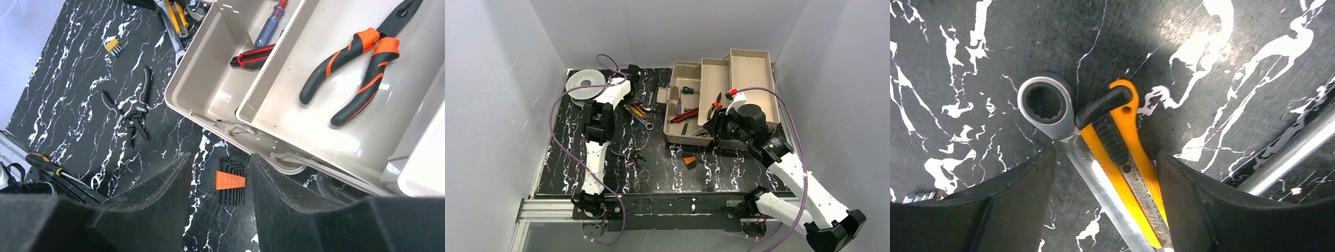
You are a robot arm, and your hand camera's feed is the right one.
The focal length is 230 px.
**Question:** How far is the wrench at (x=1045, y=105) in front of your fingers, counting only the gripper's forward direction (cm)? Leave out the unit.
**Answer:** 1.9

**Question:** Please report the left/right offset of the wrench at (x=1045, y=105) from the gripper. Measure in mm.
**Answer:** left: 36

